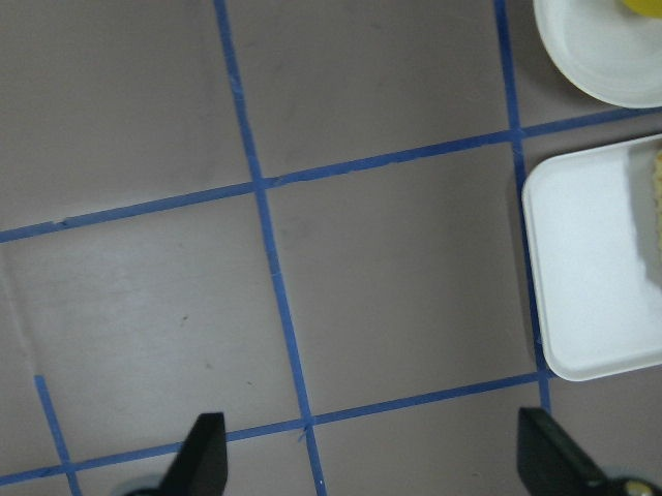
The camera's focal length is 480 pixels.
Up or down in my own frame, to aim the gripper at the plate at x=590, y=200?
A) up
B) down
A
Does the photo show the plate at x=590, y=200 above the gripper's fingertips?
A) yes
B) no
A
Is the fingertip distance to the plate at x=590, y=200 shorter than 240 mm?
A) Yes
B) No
B
